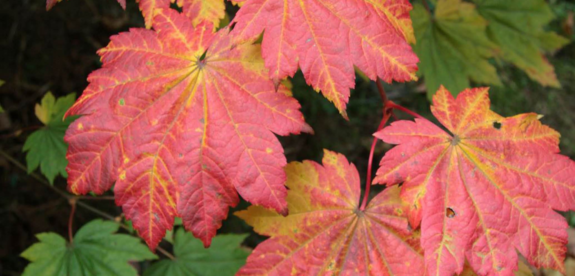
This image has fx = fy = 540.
Now find how far the small green leaflet at (49, 137) is from the overlapping leaf at (181, 128). Measure in metres.
0.111 m
What's the depth to the spot at pixel (167, 58), in metres?
0.222 m
Taking 0.4 m as the threshold, is the overlapping leaf at (181, 128) beyond it from the camera?
nope
From the viewpoint of this shot, is the small green leaflet at (49, 137) under 0.4 m away?
yep
Compute the depth of the spot at pixel (10, 182) in camera coordinates. Measure in metres.
0.376 m
Can you tell how far the spot at pixel (27, 92) is from the camera, in metres?
0.389 m
From where this photo was taken, how far away is the spot at pixel (228, 70), in metres?
0.220 m
